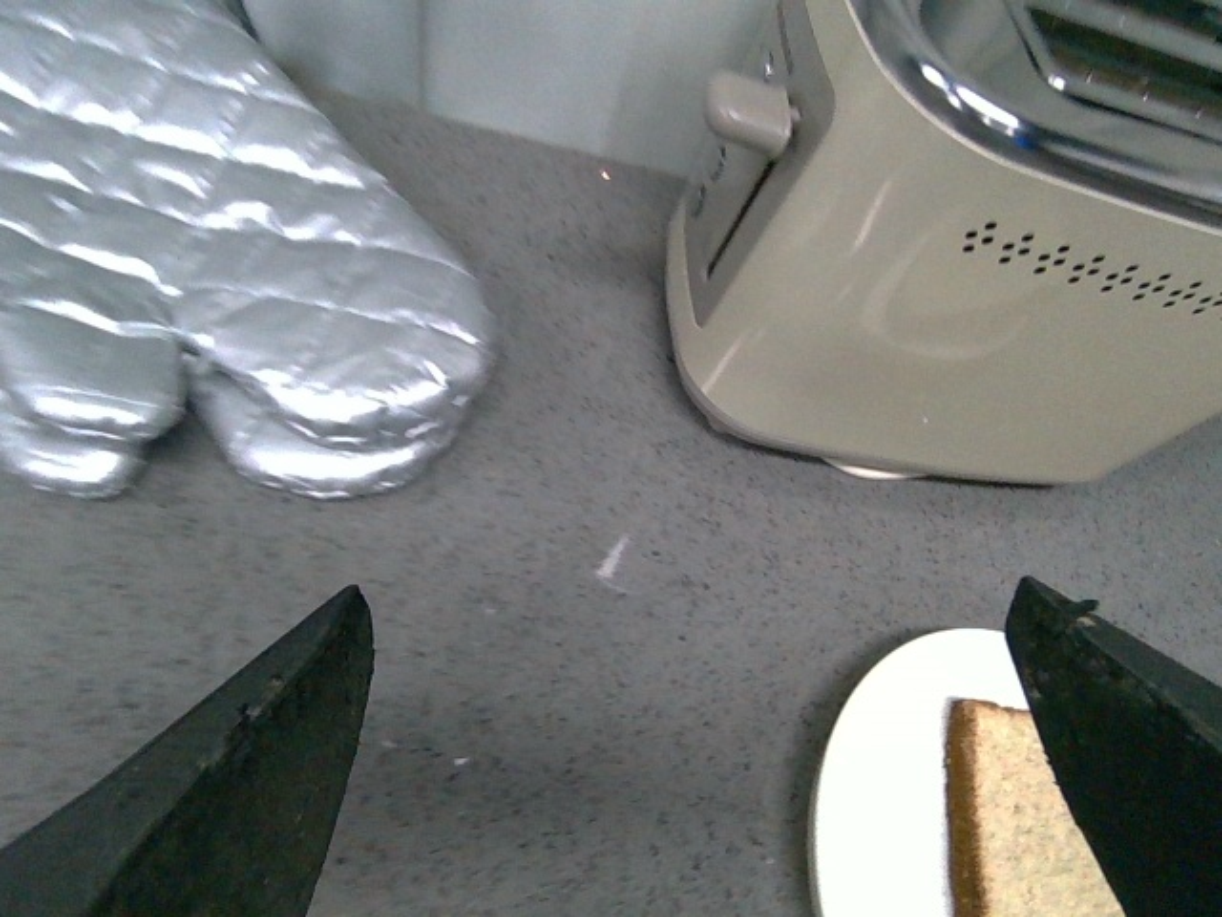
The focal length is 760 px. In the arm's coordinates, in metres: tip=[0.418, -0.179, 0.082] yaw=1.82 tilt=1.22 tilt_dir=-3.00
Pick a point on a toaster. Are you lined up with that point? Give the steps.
Toaster: at (944, 253)
Going straight down, the gripper lands at: (465, 877)
Error right in the picture ≈ 0.109 m
Error up in the picture ≈ 0.160 m
Picture right, in the arm's axes = (cos(yaw), sin(yaw)) = (cos(1.82), sin(1.82)) = (-0.247, 0.969)
Picture up, in the arm's axes = (-sin(yaw), cos(yaw)) = (-0.969, -0.247)
Move = error right × picture right + error up × picture up = 0.109 × (-0.247, 0.969) + 0.160 × (-0.969, -0.247) = (-0.182, 0.066) m
New position = tip + move = (0.418, -0.179) + (-0.182, 0.066) = (0.236, -0.113) m
Length of the move = √((-0.182)² + 0.066²) = 0.194 m
Lined up (within 0.02 m)? 0.194 ≥ 0.02, so no
